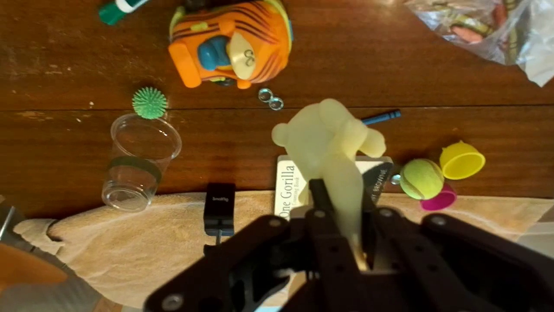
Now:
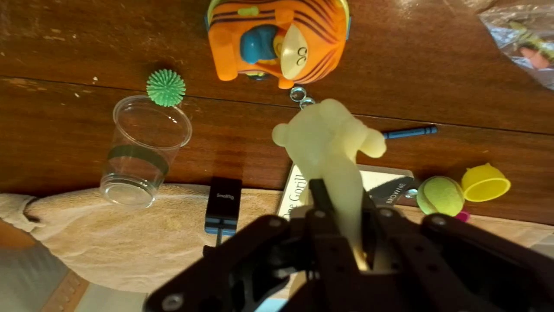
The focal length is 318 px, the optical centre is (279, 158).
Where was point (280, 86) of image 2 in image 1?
[239, 86]
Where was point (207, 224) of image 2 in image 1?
[207, 226]
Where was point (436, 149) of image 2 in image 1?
[407, 132]
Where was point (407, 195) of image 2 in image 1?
[392, 181]
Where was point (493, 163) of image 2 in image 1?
[466, 140]
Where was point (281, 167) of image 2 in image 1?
[268, 167]
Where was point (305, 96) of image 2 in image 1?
[272, 96]
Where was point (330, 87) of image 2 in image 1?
[292, 85]
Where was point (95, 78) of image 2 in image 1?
[91, 102]
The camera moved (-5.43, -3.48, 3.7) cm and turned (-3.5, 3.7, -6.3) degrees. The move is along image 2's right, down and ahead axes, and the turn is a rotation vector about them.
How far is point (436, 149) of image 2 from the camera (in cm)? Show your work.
Same point in image 1: (407, 132)
Lens distortion: small
Without the rotation = (407, 132) rotated by (3.5, -3.7, 6.3) degrees = (387, 126)
Parallax in x = 387 - 436 = -49 px
Pixels from centre = 387 - 279 = 108 px
Depth = (focal length × move right - pixels from centre × move ahead) / parallax = (318 × (-5.43) - 108 × 3.7) / (-49) = (-1726.74 - 399.6) / (-49) = -2126.34 / (-49) = 43.4 cm
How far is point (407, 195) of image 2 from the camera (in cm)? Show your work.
Same point in image 1: (392, 181)
Lens distortion: small
Without the rotation = (392, 181) rotated by (3.5, -3.7, 6.3) degrees = (367, 172)
Parallax in x = 367 - 407 = -40 px
Pixels from centre = 367 - 279 = 88 px
Depth = (focal length × move right - pixels from centre × move ahead) / parallax = (318 × (-5.43) - 88 × 3.7) / (-40) = (-1726.74 - 325.6) / (-40) = -2052.34 / (-40) = 51.3 cm
